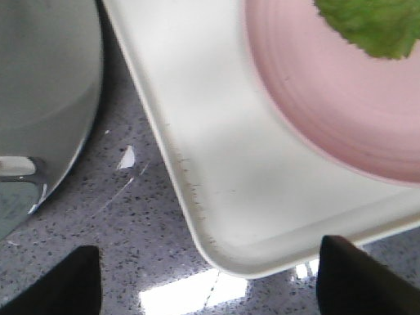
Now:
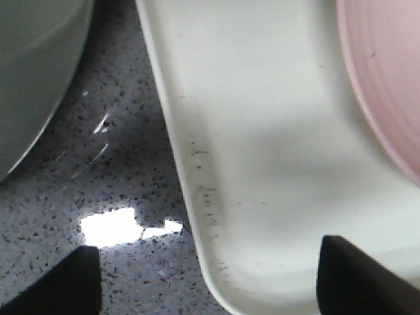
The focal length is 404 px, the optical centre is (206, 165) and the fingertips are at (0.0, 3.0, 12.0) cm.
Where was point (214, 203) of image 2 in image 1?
[200, 195]
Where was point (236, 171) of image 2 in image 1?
[212, 171]
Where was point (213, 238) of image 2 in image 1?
[202, 220]
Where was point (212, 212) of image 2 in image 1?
[199, 201]
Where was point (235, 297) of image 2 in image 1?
[223, 261]
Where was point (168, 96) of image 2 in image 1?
[157, 124]
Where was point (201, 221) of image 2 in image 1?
[190, 207]
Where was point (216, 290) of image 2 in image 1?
[208, 256]
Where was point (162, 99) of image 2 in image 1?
[153, 127]
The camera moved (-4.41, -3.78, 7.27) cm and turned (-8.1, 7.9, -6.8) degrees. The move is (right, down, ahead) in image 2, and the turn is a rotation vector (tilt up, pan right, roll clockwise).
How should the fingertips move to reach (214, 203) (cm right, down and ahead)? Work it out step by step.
Match in image 1: (200, 195)
Lens distortion: small
Without the rotation = (200, 195) rotated by (8.1, -7.9, 6.8) degrees = (144, 134)
Shift in x = 144 - 214 = -70 px
Pixels from centre = 144 - 206 = -62 px
Depth = (focal length * move right - pixels from centre * move ahead) / shift = (404 * (-4.41) - (-62) * 7.27) / (-70) = (-1781.64 - (-450.74)) / (-70) = -1330.9 / (-70) = 19.0 cm
Right of the camera = (x - centre x) * depth / focal length = (214 - 206) * 19.0 / 404 = 0.4 cm
Down from the camera = (y - centre y) * depth / focal length = (203 - 165) * 19.0 / 404 = 1.8 cm
Offset = (right, down, depth) - fingertips = (0.4, 1.8, 19.0) - (0.0, 3.0, 12.0) = (0.4, -1.2, 7.0) cm
Between the fingers? no
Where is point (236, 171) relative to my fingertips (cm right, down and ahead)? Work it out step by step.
Match in image 1: (212, 171)
Lens distortion: small
Without the rotation = (212, 171) rotated by (8.1, -7.9, 6.8) degrees = (159, 111)
Shift in x = 159 - 236 = -77 px
Pixels from centre = 159 - 206 = -47 px
Depth = (focal length * move right - pixels from centre * move ahead) / shift = (404 * (-4.41) - (-47) * 7.27) / (-77) = (-1781.64 - (-341.69)) / (-77) = -1439.95 / (-77) = 18.7 cm
Right of the camera = (x - centre x) * depth / focal length = (236 - 206) * 18.7 / 404 = 1.4 cm
Down from the camera = (y - centre y) * depth / focal length = (171 - 165) * 18.7 / 404 = 0.3 cm
Offset = (right, down, depth) - fingertips = (1.4, 0.3, 18.7) - (0.0, 3.0, 12.0) = (1.4, -2.7, 6.7) cm
Between the fingers? no
